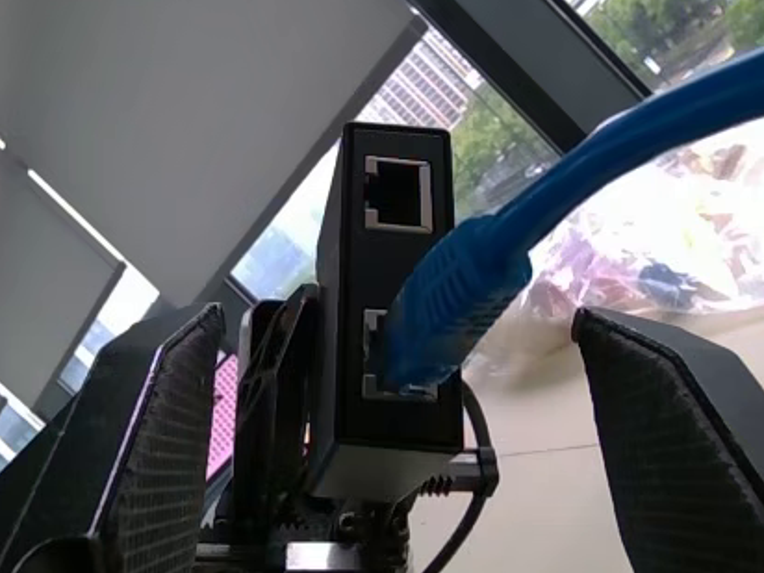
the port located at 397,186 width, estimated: 1.2 centimetres
